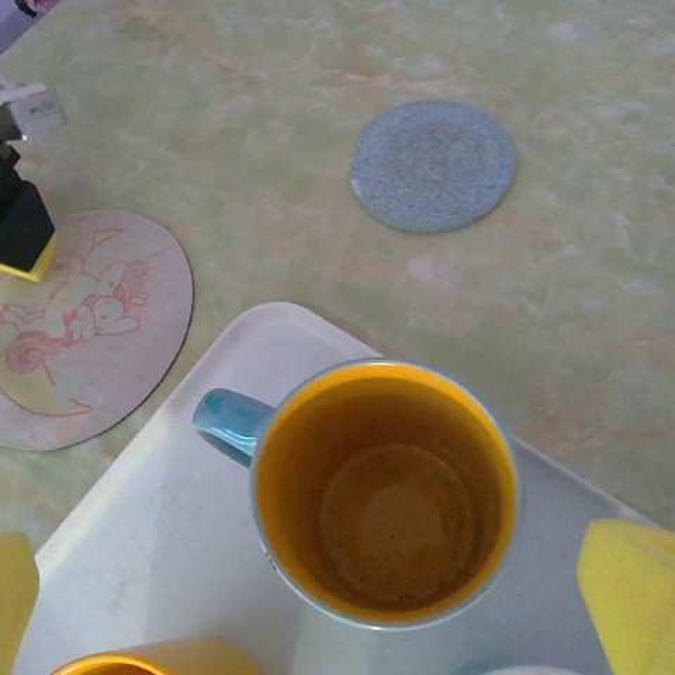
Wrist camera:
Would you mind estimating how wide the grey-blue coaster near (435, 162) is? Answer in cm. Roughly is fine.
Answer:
11cm
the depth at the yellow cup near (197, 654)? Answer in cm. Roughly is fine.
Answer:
22cm
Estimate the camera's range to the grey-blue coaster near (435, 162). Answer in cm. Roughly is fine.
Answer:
36cm
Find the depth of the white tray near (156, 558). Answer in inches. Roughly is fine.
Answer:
11in
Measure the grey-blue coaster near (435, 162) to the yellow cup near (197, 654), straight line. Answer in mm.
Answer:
308mm
